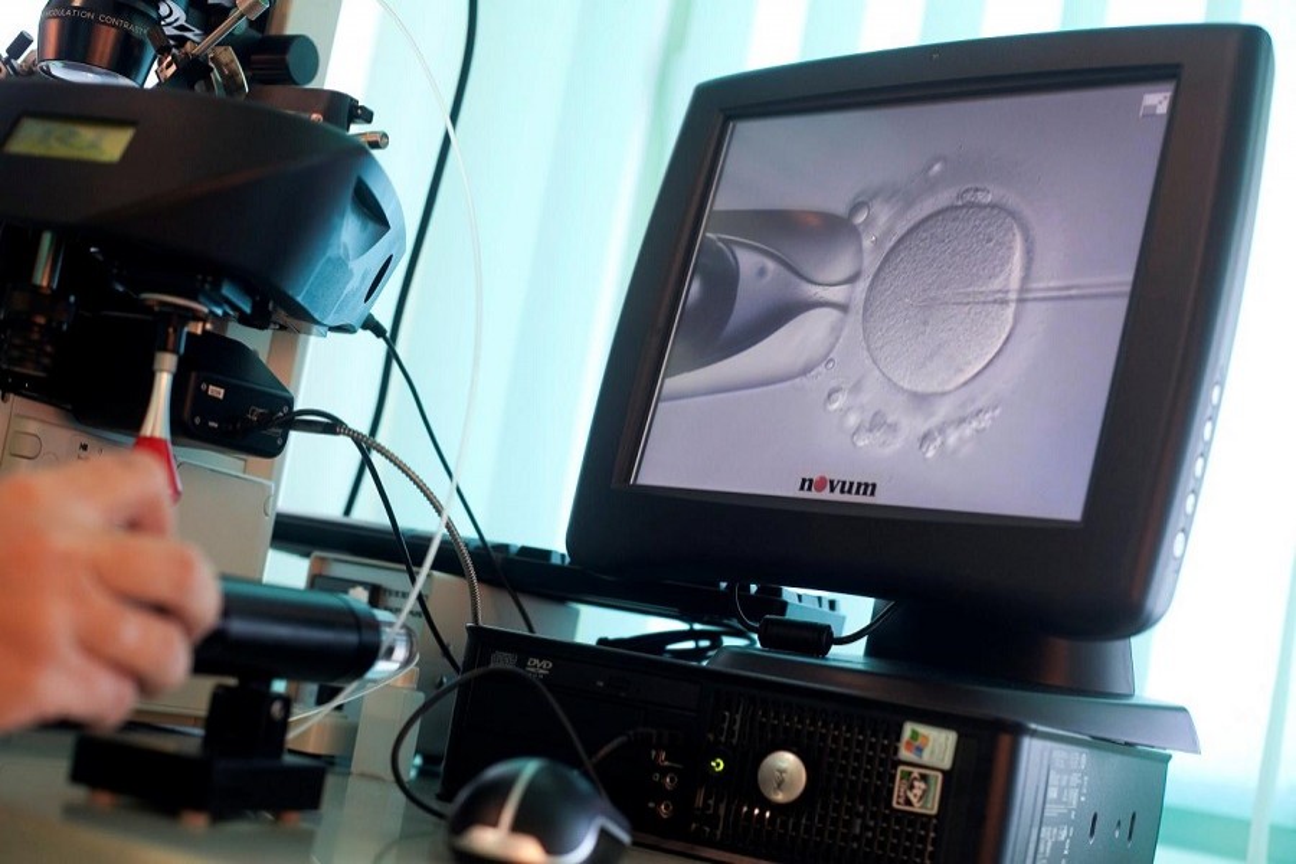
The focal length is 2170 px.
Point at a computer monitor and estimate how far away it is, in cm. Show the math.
Pixel: (942, 342)
Opposite edges: (631, 578), (1270, 71)
Span in the image = sqrt((1270 - 631)^2 + (578 - 71)^2) = 816 px
Actual span ≈ 43.3 cm
Distance = focal length * actual span / span in the image = 2170 * 43.3 / 816 = 115.1 cm
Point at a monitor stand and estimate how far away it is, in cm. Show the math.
Pixel: (990, 676)
Opposite edges: (722, 650), (1188, 714)
Span in the image = sqrt((1188 - 722)^2 + (714 - 650)^2) = 470 px
Actual span ≈ 24.7 cm
Distance = focal length * actual span / span in the image = 2170 * 24.7 / 470 = 114.0 cm
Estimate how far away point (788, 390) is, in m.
1.193
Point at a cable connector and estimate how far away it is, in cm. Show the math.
Pixel: (795, 635)
Opposite edges: (758, 630), (831, 641)
Span in the image = sqrt((831 - 758)^2 + (641 - 630)^2) = 74 px
Actual span ≈ 4.0 cm
Distance = focal length * actual span / span in the image = 2170 * 4.0 / 74 = 117.3 cm
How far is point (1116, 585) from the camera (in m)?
1.045
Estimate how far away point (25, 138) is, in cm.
106.8
